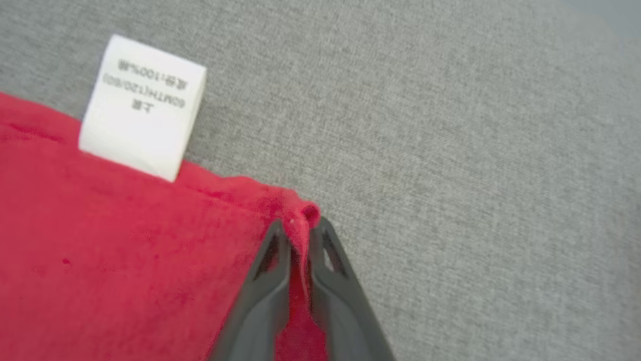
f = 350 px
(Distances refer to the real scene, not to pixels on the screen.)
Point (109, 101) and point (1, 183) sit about 3.6 cm from each other.
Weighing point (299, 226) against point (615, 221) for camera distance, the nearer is point (299, 226).
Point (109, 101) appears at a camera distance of 8.8 cm.
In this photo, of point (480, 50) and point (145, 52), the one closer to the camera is point (145, 52).
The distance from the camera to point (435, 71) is 14.8 cm.
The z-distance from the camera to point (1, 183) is 8.3 cm.
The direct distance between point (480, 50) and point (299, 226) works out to 12.4 cm.
